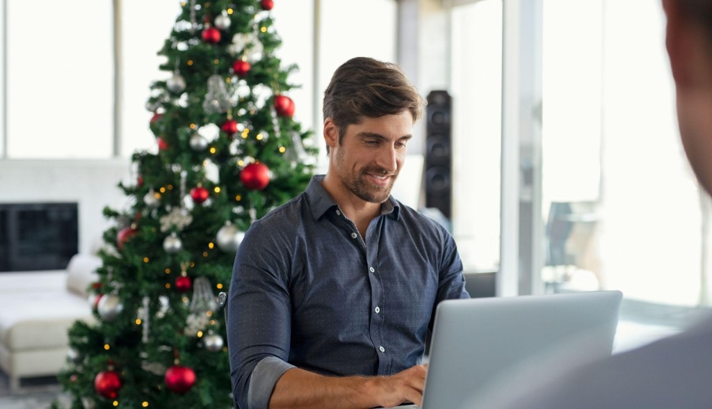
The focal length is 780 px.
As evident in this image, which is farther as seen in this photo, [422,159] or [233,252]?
[422,159]

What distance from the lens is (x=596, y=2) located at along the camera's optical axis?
3.44 meters

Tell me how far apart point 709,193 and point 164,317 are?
2.70 meters

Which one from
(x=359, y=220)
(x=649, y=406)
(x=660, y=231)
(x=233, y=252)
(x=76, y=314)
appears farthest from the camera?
(x=76, y=314)

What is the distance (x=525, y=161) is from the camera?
11.6 ft

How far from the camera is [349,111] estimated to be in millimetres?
1805

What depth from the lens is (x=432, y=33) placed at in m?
8.06

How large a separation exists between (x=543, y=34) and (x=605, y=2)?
290 millimetres

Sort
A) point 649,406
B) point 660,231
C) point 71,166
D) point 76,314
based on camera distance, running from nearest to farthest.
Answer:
point 649,406
point 660,231
point 76,314
point 71,166

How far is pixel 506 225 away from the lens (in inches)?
141

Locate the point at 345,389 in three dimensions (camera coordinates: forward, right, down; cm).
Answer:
(139, -2, 33)

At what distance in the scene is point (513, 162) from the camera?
3.54 metres

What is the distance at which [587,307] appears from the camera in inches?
47.9

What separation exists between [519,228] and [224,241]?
150cm

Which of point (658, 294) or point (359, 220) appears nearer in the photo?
point (359, 220)

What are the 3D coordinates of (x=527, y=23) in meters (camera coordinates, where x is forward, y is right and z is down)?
(3.50, 0.76, -0.80)

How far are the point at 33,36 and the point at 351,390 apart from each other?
619cm

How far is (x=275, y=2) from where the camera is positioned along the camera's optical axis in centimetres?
749

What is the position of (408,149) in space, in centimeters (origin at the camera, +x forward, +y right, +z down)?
(818, 55, -57)

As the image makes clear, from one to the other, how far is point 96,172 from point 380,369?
18.8 ft

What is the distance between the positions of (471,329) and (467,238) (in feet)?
20.2

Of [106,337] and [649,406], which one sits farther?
[106,337]

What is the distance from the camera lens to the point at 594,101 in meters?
3.45
